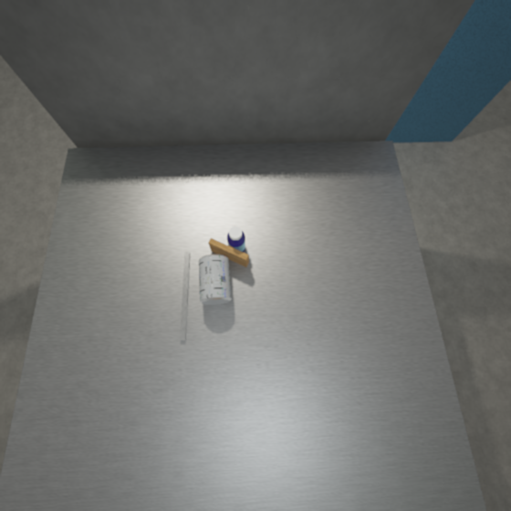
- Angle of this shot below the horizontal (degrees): 71°
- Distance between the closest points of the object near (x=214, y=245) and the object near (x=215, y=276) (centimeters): 0.7 cm
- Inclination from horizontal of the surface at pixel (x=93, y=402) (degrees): 0°
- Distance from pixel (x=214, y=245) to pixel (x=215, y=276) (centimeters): 8.2 cm
